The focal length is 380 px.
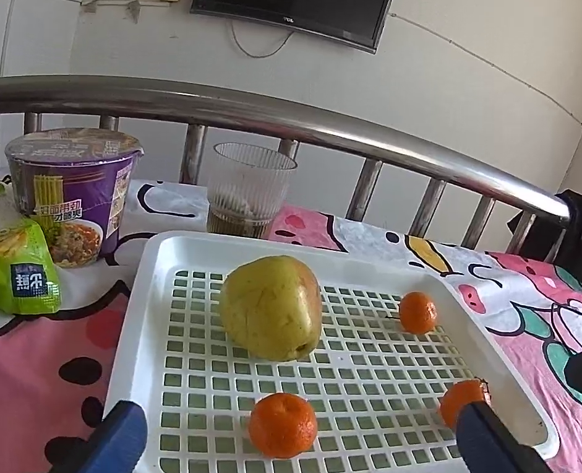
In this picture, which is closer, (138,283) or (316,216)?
(138,283)

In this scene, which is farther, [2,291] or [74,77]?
[74,77]

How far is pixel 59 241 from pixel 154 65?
4.448 ft

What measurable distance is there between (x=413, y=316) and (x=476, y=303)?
0.188m

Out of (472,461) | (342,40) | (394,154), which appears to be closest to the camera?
(472,461)

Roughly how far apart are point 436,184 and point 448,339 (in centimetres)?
37.5

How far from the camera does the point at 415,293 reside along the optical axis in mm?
328

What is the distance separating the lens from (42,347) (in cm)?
21.2

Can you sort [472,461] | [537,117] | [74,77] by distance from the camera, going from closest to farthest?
[472,461]
[74,77]
[537,117]

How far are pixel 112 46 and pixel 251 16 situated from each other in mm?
577

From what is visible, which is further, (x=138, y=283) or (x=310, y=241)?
(x=310, y=241)

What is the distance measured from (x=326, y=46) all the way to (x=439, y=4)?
0.569 m

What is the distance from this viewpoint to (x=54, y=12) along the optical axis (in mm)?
1009

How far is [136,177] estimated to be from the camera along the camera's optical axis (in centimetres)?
153.1

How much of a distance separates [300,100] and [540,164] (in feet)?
4.530

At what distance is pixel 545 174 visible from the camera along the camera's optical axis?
181.6 cm

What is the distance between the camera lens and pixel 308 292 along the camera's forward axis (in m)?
0.245

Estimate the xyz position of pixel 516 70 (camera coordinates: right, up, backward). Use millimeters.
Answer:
(1107, 879, -1541)

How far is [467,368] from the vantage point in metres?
0.305

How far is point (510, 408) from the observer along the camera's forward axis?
25.5cm

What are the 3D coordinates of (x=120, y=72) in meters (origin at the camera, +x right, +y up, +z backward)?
(-0.700, 0.703, -1.370)

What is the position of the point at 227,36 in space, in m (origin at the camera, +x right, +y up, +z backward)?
(-0.255, 0.815, -1.370)

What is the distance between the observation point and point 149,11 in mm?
1268
